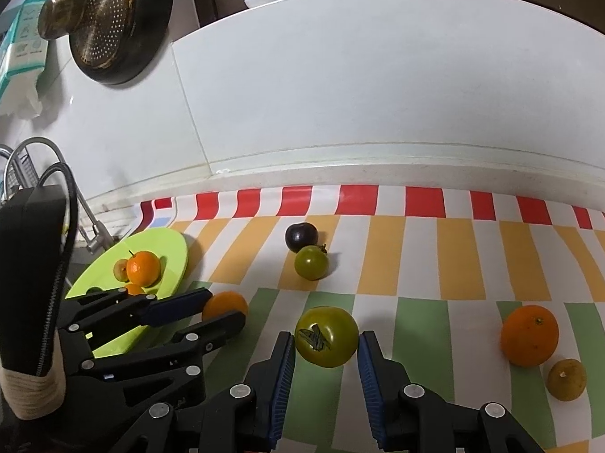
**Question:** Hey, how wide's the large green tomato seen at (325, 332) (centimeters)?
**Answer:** Looks like 2.8 centimeters.

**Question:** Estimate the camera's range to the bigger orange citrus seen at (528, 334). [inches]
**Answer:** About 5.0 inches.

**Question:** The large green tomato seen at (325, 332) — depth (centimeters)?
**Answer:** It's 11.3 centimeters away.

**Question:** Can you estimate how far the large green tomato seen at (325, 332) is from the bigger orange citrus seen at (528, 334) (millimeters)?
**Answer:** That's roughly 122 millimeters.

